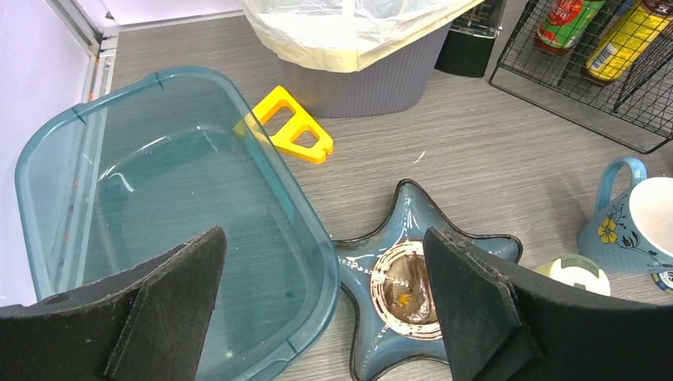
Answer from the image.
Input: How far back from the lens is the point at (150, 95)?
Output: approximately 425 mm
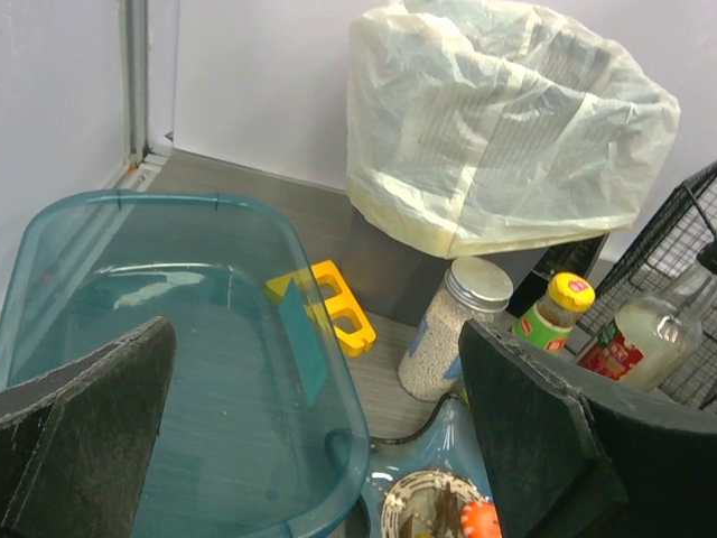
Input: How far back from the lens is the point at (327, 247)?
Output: approximately 642 mm
